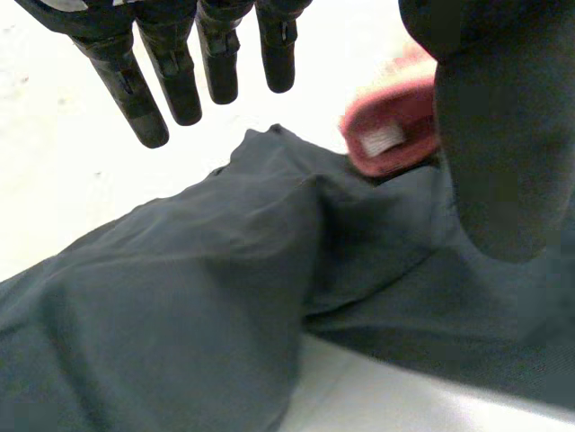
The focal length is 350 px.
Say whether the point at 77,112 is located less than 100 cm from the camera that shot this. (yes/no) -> Yes
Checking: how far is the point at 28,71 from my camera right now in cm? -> About 52.0 cm
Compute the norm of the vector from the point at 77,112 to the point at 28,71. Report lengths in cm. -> About 8.0 cm
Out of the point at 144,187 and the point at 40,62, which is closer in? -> The point at 40,62
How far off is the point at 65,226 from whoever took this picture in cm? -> About 58.6 cm
